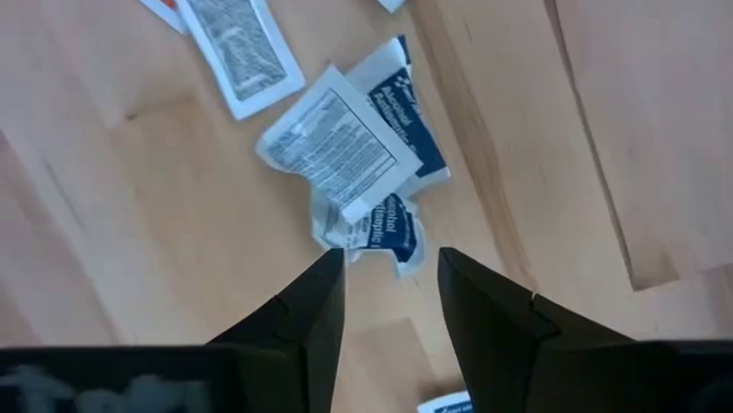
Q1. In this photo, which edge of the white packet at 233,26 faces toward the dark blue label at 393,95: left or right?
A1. right

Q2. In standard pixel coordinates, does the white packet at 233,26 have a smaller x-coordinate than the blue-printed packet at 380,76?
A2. yes

